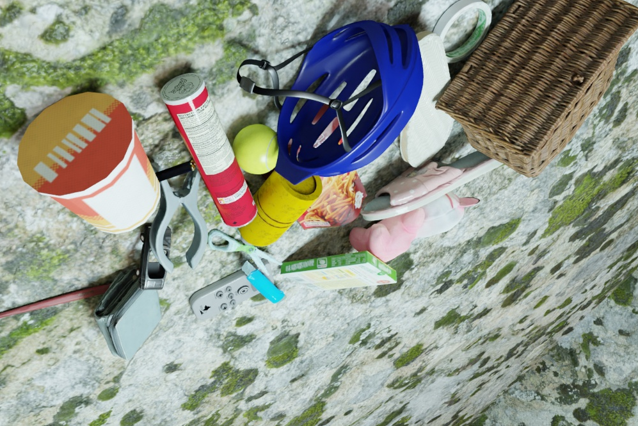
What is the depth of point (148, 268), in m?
0.805
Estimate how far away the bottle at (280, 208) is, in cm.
83.9
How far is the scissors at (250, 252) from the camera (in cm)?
94.6
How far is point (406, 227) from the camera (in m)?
1.006
